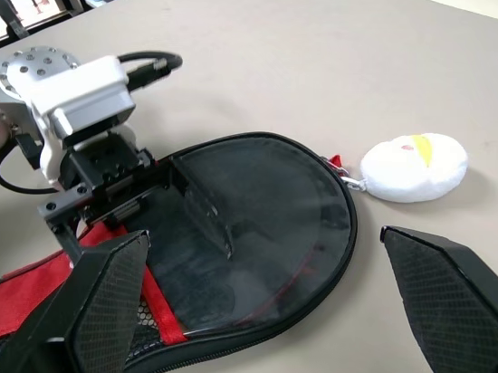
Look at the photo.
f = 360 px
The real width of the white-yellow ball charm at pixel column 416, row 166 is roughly 0.05 m.
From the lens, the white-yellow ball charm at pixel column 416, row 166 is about 0.25 m away.
